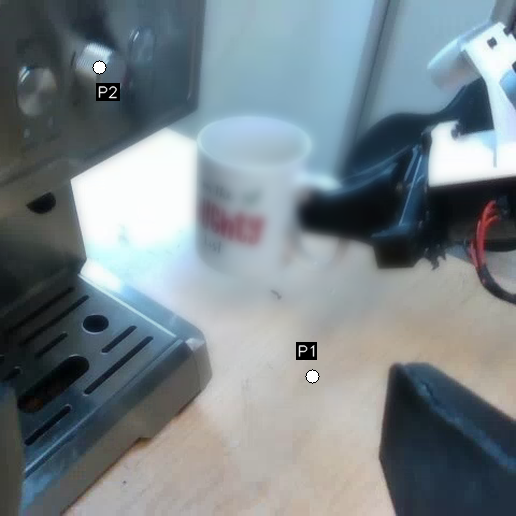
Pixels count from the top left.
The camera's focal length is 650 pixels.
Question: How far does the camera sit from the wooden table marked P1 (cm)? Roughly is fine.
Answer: Approx. 51 centimetres

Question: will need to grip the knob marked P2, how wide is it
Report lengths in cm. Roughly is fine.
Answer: Approx. 2 centimetres

